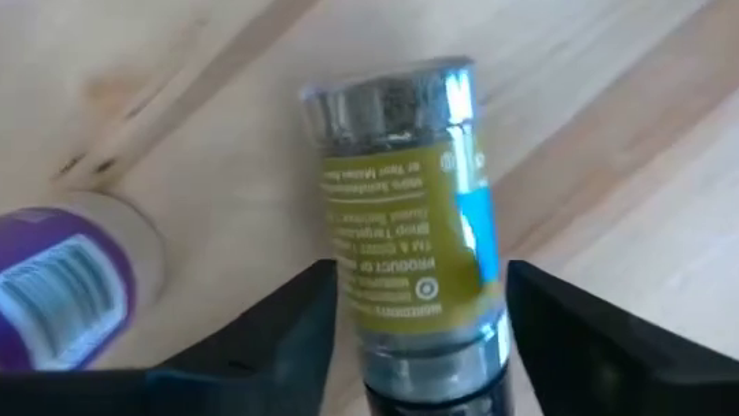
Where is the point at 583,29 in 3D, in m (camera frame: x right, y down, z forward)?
(0.057, -0.047, 0.114)

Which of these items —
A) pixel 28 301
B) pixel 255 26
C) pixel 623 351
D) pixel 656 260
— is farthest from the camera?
pixel 656 260

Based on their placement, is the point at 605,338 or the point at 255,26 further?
the point at 255,26

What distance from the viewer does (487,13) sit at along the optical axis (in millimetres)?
113

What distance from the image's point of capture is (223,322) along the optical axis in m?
0.14

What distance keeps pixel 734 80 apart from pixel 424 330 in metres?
0.11

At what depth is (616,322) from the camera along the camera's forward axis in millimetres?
71

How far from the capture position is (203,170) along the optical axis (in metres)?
0.12

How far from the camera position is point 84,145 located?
0.399ft

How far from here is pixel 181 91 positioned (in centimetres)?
11.8

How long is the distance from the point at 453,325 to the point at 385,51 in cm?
7.1

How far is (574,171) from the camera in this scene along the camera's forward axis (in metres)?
0.13

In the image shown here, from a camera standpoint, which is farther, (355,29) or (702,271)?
(702,271)

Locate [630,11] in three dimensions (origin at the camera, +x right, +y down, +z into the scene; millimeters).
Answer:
(69, -52, 113)

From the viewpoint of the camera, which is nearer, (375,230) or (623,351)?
(623,351)

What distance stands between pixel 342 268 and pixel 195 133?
0.185ft

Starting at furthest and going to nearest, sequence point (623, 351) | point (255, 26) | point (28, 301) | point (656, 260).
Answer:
1. point (656, 260)
2. point (255, 26)
3. point (28, 301)
4. point (623, 351)

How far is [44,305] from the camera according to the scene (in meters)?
0.09

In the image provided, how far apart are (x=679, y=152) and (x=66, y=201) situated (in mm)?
172

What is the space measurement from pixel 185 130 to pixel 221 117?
1.1 cm

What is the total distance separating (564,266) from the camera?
13.4 cm

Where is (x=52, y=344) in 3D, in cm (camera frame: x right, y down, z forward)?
(-6.1, 2.6, 8.7)

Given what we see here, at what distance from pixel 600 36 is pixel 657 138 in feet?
0.11
